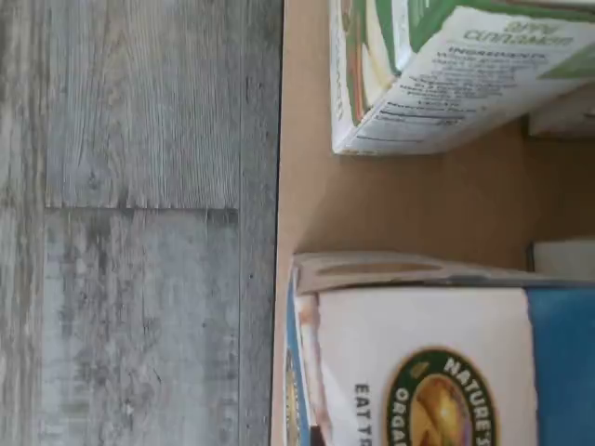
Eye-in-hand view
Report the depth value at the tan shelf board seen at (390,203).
316 millimeters

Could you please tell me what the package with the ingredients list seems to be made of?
Thin cardboard

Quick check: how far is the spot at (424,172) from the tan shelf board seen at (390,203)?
26 millimeters

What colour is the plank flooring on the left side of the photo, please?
Grey

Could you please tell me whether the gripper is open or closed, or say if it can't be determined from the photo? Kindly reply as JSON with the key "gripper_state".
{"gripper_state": "cannot be determined"}

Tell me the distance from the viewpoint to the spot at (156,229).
391 millimeters

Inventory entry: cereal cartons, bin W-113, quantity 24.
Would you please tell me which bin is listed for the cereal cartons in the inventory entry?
W-113

